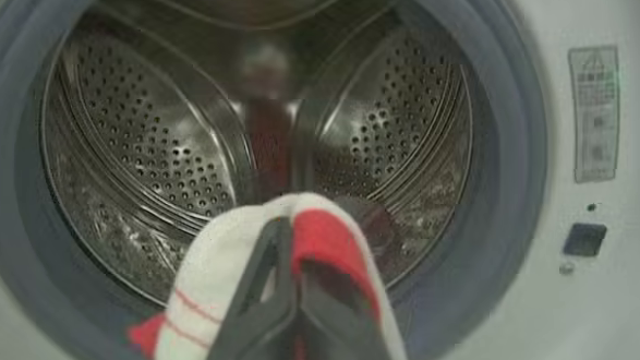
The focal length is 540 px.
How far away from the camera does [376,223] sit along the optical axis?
2.339 feet

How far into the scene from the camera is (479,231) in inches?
14.28

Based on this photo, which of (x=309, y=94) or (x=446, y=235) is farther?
(x=309, y=94)

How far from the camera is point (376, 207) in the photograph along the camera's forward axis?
29.82 inches

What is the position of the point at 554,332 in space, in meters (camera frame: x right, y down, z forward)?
(0.166, 0.108, 0.379)

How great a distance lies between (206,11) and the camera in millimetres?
630

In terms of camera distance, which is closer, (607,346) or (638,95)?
(638,95)

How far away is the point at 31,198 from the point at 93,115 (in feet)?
1.278

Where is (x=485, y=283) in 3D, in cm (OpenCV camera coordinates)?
(11.0, 6.9, 35.7)

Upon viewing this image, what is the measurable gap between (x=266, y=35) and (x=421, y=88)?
0.216 meters

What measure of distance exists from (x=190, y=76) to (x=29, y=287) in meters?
0.383

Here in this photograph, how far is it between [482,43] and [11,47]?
0.808 feet

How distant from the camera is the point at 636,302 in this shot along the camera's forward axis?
0.350 metres

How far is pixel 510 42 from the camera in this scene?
29.1 centimetres

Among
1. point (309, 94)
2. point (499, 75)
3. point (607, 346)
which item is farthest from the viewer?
point (309, 94)

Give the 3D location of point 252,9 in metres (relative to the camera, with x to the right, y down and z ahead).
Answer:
(-0.080, -0.199, 0.636)

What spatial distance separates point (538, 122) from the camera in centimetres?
31.3

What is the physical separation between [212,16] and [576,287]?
482mm

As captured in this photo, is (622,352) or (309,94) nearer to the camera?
(622,352)

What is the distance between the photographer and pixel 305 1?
641 millimetres

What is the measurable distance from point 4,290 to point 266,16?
0.425 metres

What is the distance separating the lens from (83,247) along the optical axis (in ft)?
1.386

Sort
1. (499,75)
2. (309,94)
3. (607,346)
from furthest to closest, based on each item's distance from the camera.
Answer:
(309,94)
(607,346)
(499,75)
